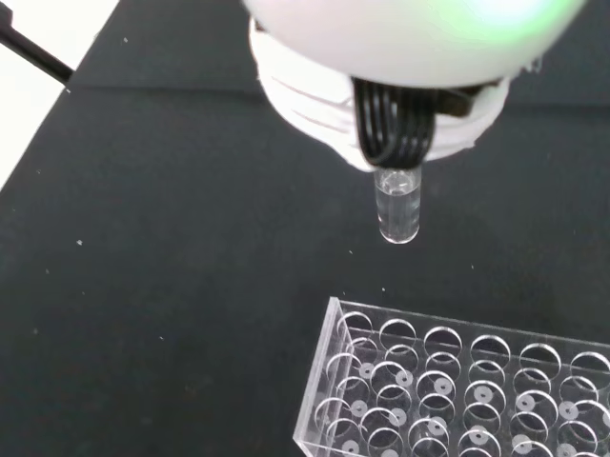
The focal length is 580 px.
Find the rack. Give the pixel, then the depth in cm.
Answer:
[457, 390], 36.3 cm

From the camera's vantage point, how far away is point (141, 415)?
39.5 centimetres

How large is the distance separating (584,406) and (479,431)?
6.3 cm

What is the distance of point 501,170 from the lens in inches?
17.70

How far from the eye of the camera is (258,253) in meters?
0.449

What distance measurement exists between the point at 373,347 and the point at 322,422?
8.0 cm

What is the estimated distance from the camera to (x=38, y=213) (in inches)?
20.15

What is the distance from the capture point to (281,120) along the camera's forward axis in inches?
20.49

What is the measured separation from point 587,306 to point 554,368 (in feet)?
0.167

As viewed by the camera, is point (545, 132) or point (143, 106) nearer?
point (545, 132)

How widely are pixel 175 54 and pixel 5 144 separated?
0.193 metres

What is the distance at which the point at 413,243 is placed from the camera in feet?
1.409

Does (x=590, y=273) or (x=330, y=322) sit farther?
(x=590, y=273)

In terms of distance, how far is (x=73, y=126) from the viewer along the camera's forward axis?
56.6 cm

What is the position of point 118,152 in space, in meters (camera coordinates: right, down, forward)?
(-0.173, -0.070, 0.535)

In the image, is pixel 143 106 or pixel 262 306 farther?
pixel 143 106

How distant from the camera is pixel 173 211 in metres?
0.486

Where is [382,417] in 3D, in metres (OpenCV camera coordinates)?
(0.046, 0.117, 0.362)
